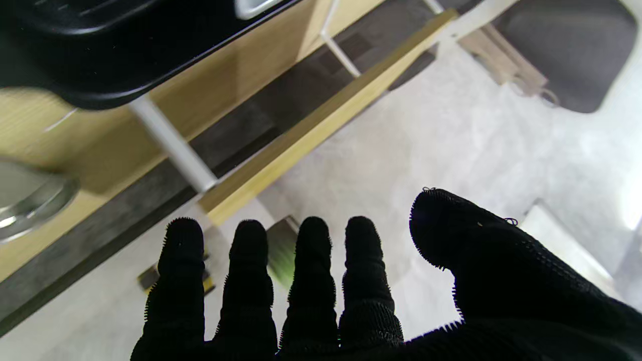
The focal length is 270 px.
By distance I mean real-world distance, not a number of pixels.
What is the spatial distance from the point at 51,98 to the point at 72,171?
13.5cm

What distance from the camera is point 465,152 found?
0.586 metres

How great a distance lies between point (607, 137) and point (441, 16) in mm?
628

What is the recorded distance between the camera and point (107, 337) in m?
0.435

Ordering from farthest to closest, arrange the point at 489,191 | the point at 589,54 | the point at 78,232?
the point at 589,54
the point at 489,191
the point at 78,232

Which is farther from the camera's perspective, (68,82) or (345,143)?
(345,143)

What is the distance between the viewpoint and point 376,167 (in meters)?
0.553

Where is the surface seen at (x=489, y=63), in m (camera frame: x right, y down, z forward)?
(0.420, -0.281, 0.644)

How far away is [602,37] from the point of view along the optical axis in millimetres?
704

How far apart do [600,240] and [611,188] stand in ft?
0.438

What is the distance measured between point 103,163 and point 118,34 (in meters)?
0.222

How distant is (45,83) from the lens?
15.9cm

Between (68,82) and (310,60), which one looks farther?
(310,60)

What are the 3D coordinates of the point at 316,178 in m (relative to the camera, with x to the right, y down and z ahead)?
(0.009, -0.007, 0.531)

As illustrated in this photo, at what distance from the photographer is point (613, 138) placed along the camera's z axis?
0.652 metres

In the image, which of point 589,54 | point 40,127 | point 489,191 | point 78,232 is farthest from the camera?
point 589,54

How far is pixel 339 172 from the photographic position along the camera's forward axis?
1.776ft

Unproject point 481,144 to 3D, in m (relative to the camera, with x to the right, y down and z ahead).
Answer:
(0.369, -0.083, 0.595)

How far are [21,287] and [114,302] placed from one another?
14.2cm

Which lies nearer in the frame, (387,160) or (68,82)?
(68,82)

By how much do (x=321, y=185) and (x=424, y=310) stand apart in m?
0.308

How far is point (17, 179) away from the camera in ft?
0.912

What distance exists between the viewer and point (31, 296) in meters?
0.421
